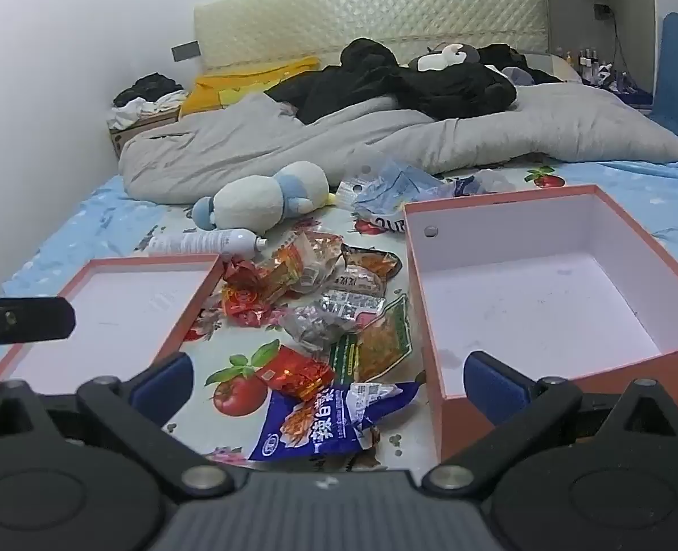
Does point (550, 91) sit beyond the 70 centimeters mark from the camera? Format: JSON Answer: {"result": true}
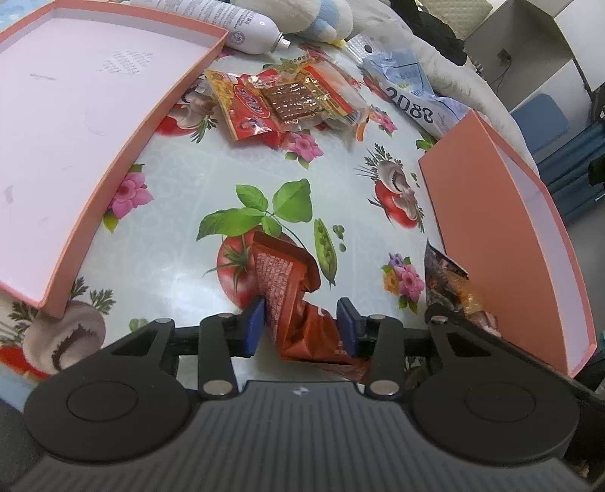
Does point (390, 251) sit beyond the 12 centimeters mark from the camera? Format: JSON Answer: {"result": true}
